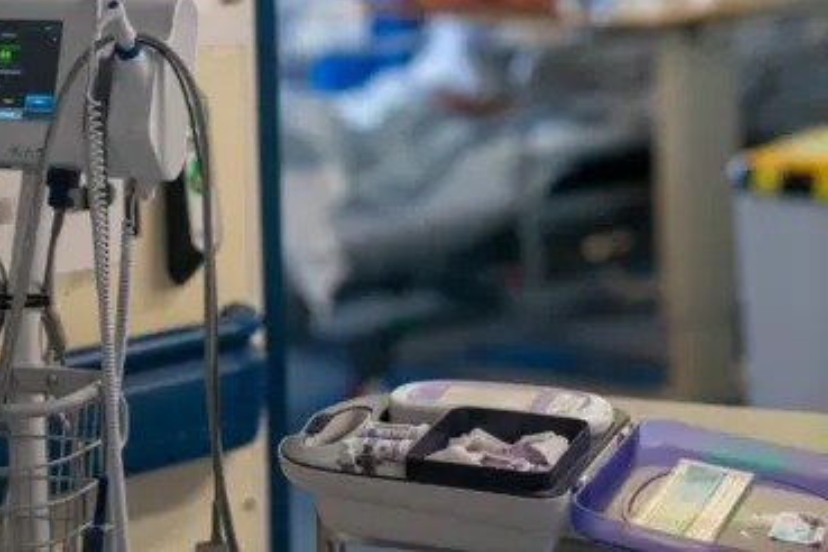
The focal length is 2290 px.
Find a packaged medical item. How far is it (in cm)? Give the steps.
Location: (696, 501)
Opposite edges: (636, 523), (752, 476)
Apparent span = sqrt((752 - 636)^2 + (523 - 476)^2) = 125 px
True span ≈ 9.4 cm
Depth = focal length * true span / apparent span = 2290 * 9.4 / 125 = 172.2 cm
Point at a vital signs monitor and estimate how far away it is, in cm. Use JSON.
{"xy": [7, 79], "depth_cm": 177.9}
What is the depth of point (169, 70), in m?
1.75
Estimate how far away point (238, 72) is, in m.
2.29
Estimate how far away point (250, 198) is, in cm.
232.9
